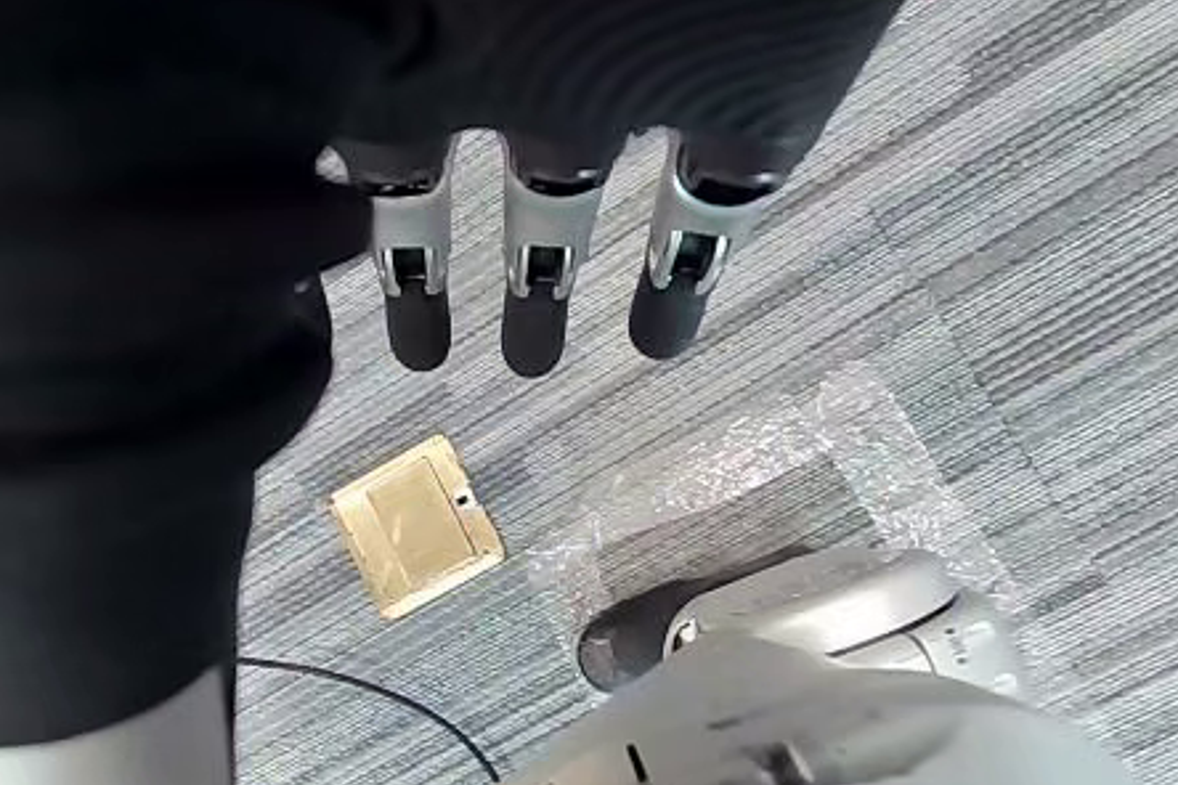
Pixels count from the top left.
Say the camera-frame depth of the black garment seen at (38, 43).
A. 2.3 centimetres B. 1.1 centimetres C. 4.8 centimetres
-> C
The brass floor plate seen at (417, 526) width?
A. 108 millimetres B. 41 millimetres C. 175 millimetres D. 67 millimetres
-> A
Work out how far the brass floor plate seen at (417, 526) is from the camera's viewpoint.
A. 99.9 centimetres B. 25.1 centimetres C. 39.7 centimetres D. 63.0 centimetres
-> D
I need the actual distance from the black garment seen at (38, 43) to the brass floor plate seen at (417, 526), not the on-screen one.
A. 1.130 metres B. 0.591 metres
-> B
